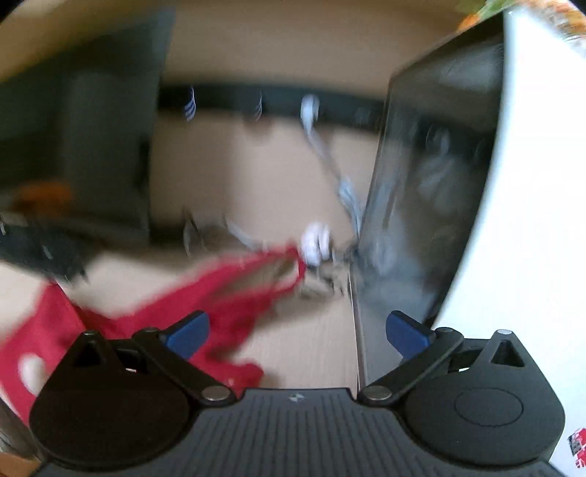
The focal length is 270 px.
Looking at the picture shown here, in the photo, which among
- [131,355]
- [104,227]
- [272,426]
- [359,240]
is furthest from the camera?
[359,240]

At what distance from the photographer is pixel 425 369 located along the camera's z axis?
0.209 ft

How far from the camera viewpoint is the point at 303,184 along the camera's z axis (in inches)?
22.61

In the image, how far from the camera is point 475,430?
40 millimetres

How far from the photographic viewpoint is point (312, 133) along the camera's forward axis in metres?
0.52

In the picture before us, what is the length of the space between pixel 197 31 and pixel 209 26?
0.03 metres

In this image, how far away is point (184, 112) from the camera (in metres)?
0.52

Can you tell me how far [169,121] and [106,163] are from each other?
0.705 ft

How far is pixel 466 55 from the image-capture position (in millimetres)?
157

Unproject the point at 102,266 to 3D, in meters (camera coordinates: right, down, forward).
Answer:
(-0.395, 0.029, 0.462)

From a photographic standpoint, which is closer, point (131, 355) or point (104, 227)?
point (131, 355)

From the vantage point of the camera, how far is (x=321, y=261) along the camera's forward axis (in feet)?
1.91

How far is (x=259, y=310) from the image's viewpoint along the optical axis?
1.310ft

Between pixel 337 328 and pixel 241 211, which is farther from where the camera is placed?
pixel 241 211

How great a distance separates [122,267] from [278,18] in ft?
1.96

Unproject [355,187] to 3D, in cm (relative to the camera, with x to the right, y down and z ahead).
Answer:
(12.1, -13.1, 53.6)

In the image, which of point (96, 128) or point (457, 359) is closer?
point (457, 359)

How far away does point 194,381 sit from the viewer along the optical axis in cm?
6.1

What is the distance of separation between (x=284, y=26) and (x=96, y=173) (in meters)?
0.46

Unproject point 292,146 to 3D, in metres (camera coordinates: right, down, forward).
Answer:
(-0.006, -0.218, 0.538)

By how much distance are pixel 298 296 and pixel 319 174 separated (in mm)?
255

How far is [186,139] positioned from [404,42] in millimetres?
513

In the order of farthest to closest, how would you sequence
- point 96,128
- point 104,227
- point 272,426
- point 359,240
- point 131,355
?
point 359,240
point 104,227
point 96,128
point 131,355
point 272,426
